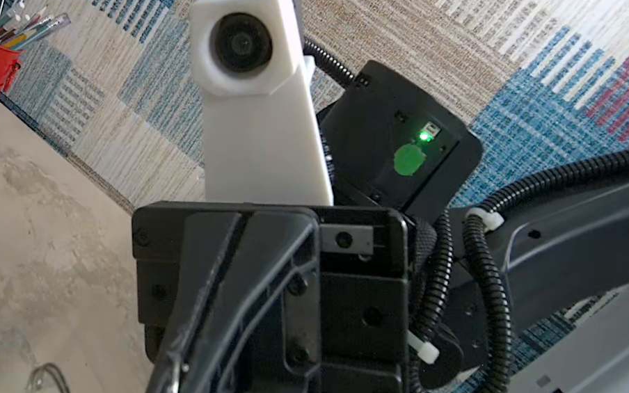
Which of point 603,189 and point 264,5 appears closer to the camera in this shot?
point 264,5

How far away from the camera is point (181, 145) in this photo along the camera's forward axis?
2.167 feet

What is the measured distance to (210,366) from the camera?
4.19 inches

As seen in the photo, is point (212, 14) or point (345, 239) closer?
point (212, 14)

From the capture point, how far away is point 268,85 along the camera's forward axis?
15.8 centimetres

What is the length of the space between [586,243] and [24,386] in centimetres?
35.4

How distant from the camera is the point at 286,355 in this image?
16.0 centimetres

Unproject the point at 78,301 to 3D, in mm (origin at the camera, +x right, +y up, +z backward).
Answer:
(-220, -95, -405)

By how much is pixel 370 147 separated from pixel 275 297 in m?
0.114

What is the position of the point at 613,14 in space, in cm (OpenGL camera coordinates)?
(32.0, 19.8, -64.8)

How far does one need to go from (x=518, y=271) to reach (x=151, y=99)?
51.3cm

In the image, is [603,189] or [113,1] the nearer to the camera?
[603,189]

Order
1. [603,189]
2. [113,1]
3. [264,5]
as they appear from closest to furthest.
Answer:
1. [264,5]
2. [603,189]
3. [113,1]

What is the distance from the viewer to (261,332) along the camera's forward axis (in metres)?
0.159

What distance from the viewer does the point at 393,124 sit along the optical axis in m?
0.241

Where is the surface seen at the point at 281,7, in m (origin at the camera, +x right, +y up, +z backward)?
(-0.011, 0.056, -0.147)

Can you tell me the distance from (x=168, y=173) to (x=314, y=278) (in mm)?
552

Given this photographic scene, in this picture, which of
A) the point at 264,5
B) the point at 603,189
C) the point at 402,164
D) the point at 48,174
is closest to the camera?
the point at 264,5

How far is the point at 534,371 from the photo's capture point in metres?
0.412

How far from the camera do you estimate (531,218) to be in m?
0.311

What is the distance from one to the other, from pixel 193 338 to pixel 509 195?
0.254 metres

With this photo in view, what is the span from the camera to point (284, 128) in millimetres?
178
